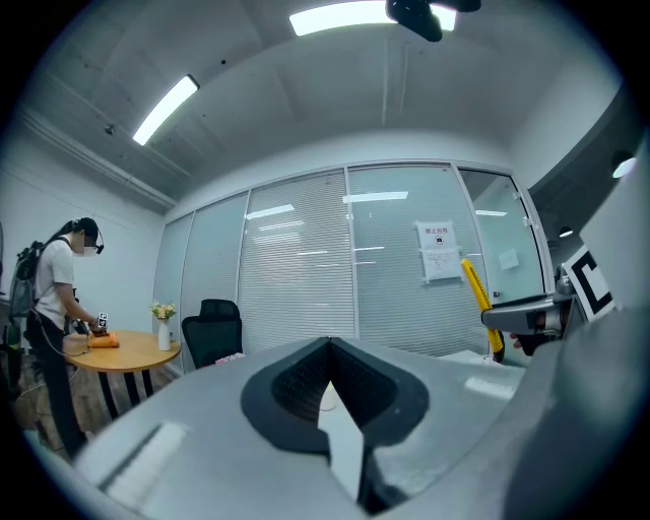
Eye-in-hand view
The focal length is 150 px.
Operator: Give the range difference of the point at (280, 182) relative to the point at (447, 272).
Robot: 0.50 metres
Operator: Find a chair and give the pixel. If it isn't there, say "NOT_FOUND".
Robot: (217, 323)
Operator: I'm trying to figure out if the point at (247, 272) or the point at (430, 254) is closer to the camera. Which?
Robot: the point at (430, 254)
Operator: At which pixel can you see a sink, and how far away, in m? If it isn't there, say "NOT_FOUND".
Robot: NOT_FOUND
